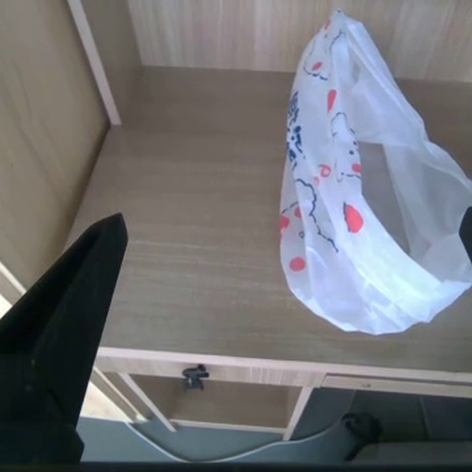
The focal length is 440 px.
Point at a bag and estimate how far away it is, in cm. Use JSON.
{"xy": [373, 283], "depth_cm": 40.1}
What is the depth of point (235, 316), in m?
0.456
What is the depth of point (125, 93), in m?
0.618
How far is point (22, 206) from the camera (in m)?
0.451
